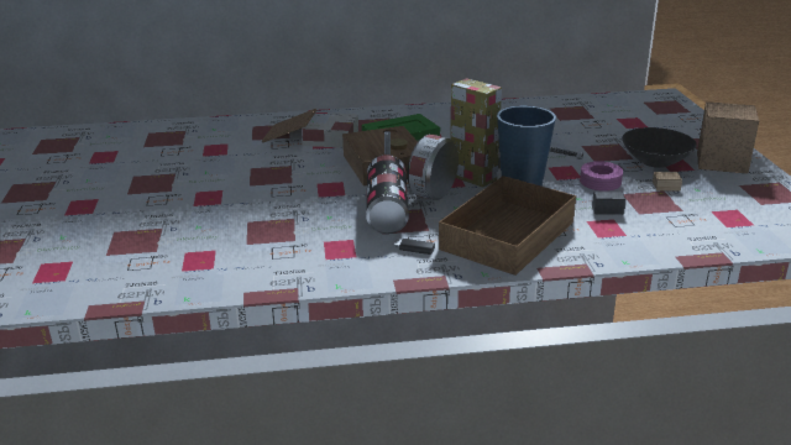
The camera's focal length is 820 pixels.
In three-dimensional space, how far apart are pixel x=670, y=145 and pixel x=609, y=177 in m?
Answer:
0.166
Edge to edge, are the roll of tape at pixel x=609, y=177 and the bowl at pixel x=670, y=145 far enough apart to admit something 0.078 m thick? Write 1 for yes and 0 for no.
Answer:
0
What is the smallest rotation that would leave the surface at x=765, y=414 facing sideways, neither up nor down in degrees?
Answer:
0
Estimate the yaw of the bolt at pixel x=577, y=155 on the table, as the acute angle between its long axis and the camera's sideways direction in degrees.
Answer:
32
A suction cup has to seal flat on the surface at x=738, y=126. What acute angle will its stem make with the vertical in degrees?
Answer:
89
